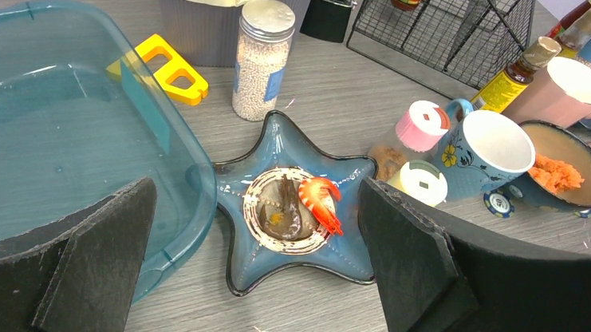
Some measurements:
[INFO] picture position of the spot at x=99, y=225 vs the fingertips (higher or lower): lower
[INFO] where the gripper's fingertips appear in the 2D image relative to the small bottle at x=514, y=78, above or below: below
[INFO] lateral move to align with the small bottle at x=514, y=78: 32.0 centimeters right
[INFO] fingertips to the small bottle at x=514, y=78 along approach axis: 26.1 centimeters
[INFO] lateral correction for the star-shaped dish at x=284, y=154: 2.3 centimeters right
